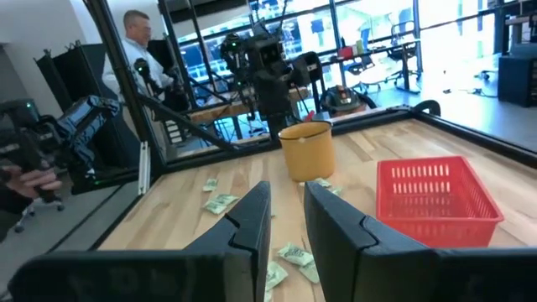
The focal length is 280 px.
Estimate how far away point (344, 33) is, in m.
4.259
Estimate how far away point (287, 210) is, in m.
0.458
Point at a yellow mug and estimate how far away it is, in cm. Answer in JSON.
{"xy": [306, 151], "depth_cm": 52.4}
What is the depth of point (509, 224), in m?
0.314
